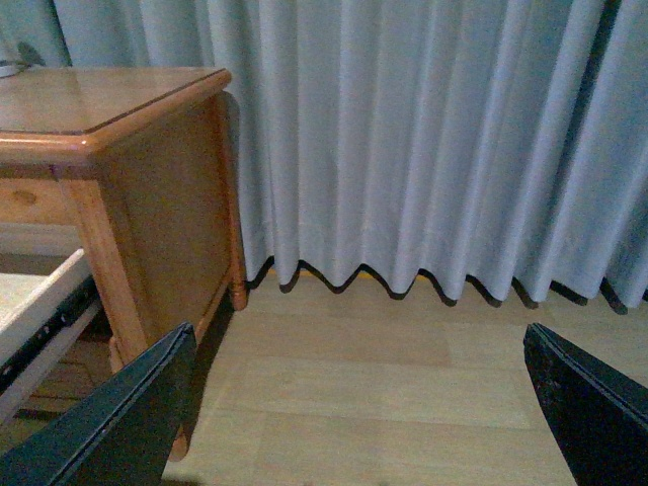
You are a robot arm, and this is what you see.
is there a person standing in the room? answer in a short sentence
no, there's nobody in view.
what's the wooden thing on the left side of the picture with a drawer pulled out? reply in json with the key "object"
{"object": "wooden cabinet"}
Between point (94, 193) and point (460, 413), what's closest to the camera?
Point (94, 193)
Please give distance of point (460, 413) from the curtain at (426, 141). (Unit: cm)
49.9 centimeters
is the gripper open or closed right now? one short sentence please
the gripper is open.
